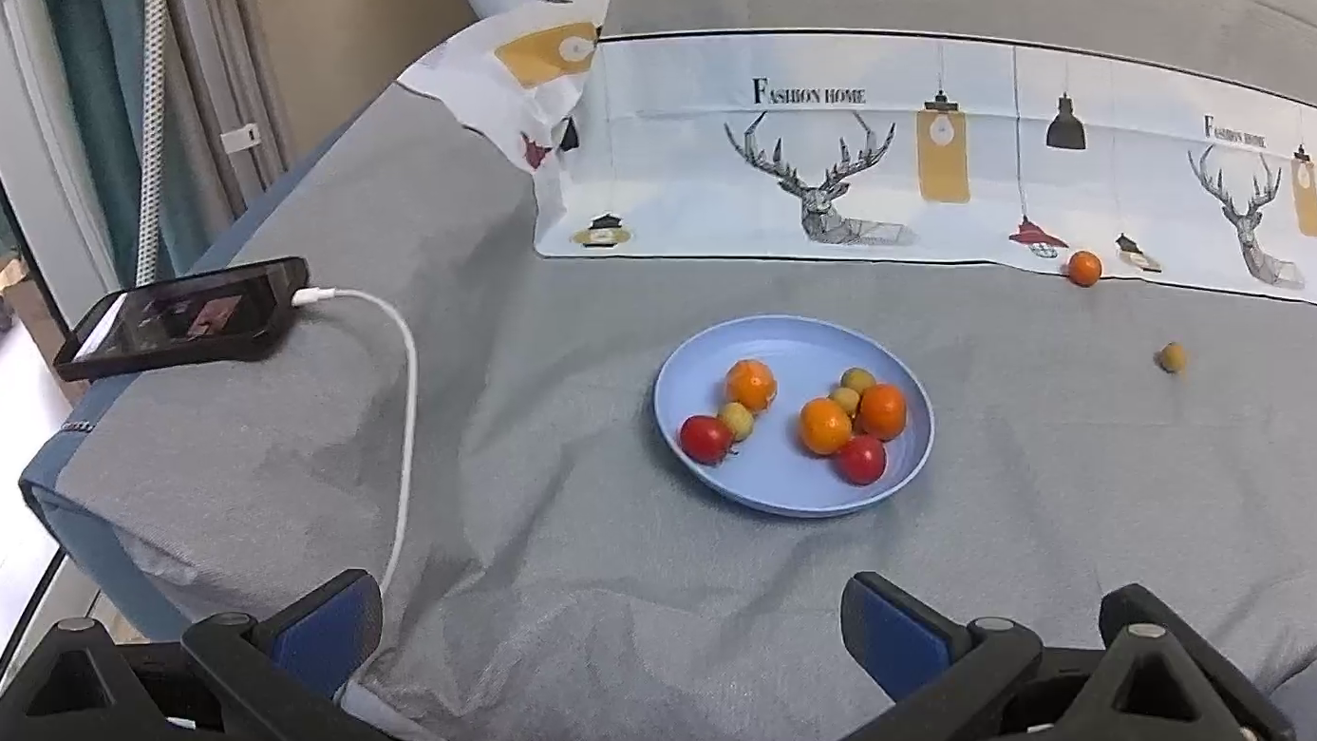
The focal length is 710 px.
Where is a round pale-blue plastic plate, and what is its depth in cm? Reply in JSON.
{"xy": [713, 481], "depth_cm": 42.8}
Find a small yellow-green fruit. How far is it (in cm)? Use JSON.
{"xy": [1171, 357], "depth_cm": 50.4}
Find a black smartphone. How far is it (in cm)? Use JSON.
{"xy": [181, 319], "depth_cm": 32.8}
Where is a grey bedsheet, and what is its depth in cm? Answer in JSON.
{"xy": [542, 343], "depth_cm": 56.7}
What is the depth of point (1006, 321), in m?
0.567
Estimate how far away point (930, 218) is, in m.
0.696
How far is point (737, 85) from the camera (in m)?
0.711
